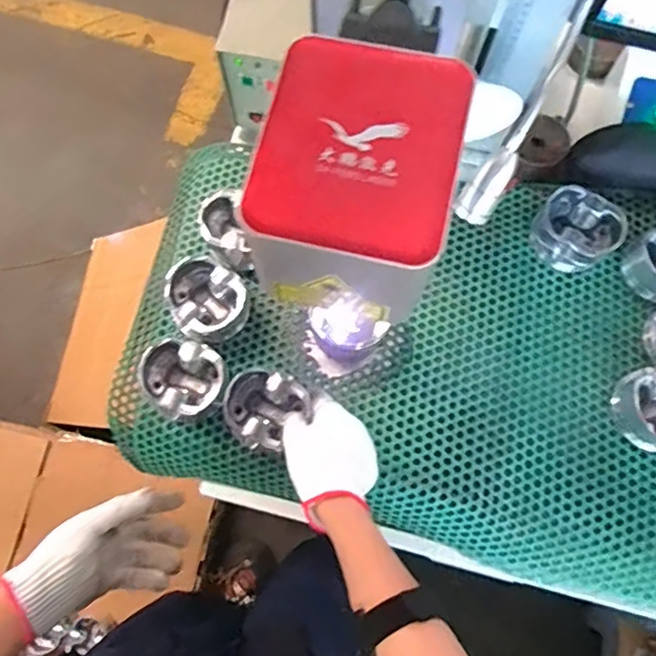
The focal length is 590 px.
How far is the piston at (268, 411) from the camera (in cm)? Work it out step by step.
Edge pixels: (222, 410), (310, 410)
True size ~ 9.0 cm
Apparent size = 310 - 222 = 88 px
Distance from the camera = focal length * true size / apparent size = 590 * 9.0 / 88 = 60.3 cm
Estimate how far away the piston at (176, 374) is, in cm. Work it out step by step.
Edge pixels: (137, 378), (225, 378)
True size ~ 9.4 cm
Apparent size = 225 - 137 = 88 px
Distance from the camera = focal length * true size / apparent size = 590 * 9.4 / 88 = 63.0 cm
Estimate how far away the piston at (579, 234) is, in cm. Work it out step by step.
Edge pixels: (601, 195), (552, 269)
True size ~ 9.8 cm
Apparent size = sqrt((601 - 552)**2 + (269 - 195)**2) = 89 px
Distance from the camera = focal length * true size / apparent size = 590 * 9.8 / 89 = 65.0 cm
